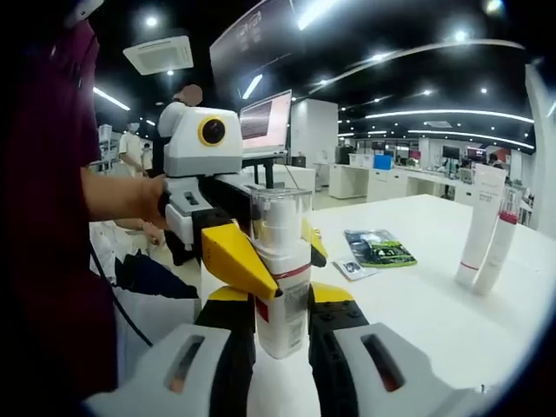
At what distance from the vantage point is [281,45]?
475mm

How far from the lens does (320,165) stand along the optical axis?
4383 mm

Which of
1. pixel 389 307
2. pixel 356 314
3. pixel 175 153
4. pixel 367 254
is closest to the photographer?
pixel 356 314

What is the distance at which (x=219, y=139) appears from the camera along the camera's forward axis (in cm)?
16.0

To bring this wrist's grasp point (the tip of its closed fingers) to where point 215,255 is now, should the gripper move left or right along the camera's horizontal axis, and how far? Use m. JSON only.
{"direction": "left", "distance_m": 0.047}

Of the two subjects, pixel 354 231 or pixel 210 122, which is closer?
pixel 210 122

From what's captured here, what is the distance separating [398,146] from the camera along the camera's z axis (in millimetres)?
4814

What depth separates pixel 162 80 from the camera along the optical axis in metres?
2.33

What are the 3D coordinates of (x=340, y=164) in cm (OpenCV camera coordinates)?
(119.6, -78.6, 353.4)

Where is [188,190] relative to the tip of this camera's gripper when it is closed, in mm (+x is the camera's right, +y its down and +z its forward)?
(-87, -66, 9)

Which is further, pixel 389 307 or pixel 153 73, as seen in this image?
pixel 153 73

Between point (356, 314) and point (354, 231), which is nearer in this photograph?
point (356, 314)

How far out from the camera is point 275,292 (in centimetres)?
7.9

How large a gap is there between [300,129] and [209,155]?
15.878 ft

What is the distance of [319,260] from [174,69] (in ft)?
10.94

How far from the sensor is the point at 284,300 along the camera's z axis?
0.283 ft

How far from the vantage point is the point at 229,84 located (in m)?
0.77

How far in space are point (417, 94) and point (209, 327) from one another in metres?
5.00

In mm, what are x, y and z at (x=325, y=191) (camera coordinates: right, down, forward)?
(1056, -289, 4378)

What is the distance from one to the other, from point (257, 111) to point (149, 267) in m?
0.78

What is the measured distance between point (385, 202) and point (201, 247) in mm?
720

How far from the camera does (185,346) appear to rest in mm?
46

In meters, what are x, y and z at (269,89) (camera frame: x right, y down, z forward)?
(-0.306, -2.909, 4.024)

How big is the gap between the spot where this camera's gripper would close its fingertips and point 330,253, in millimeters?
210

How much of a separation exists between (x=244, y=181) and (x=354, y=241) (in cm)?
27.3

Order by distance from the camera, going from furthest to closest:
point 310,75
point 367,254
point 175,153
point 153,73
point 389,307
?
point 310,75
point 153,73
point 367,254
point 389,307
point 175,153

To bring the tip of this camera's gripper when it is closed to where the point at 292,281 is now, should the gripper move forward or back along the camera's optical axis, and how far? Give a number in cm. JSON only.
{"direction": "back", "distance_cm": 4.0}
